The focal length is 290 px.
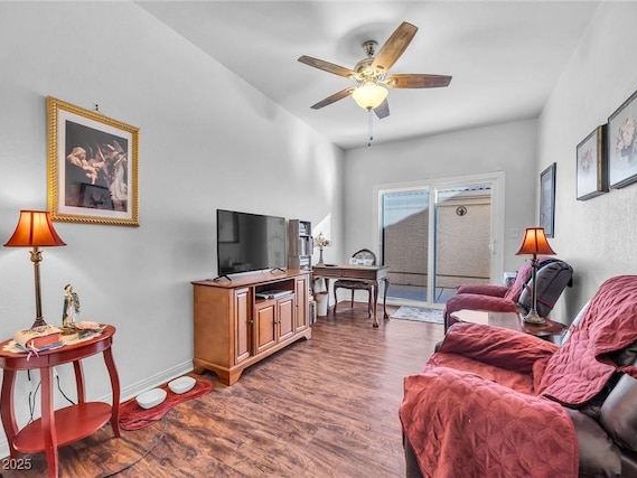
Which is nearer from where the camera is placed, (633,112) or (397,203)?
(633,112)

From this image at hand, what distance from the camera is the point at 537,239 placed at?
194 centimetres

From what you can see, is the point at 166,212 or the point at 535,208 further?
the point at 535,208

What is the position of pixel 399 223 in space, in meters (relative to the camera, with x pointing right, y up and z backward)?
(1.43, 0.28, -5.03)

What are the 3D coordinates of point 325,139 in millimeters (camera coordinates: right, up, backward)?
(120, 1637, -4721)

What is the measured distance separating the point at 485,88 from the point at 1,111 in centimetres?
394

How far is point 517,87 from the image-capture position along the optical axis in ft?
10.1

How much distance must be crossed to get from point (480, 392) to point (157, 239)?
2.30 meters

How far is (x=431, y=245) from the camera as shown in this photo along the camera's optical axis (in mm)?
4640

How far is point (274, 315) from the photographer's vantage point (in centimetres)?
273

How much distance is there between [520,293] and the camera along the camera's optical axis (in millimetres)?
2380

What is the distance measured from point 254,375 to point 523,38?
3.57m

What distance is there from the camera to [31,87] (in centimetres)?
165

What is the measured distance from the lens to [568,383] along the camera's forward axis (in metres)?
0.98

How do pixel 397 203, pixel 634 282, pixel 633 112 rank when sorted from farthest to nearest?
pixel 397 203, pixel 633 112, pixel 634 282

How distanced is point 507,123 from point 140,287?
485 centimetres

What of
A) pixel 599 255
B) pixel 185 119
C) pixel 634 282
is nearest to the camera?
pixel 634 282

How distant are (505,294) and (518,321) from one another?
105 cm

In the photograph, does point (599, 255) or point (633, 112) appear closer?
point (633, 112)

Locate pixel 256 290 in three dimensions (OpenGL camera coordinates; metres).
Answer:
(-0.63, -0.53, -3.01)

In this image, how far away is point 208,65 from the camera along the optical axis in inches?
105

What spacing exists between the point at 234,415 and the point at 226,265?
1148mm

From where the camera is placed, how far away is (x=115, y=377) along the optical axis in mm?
1685
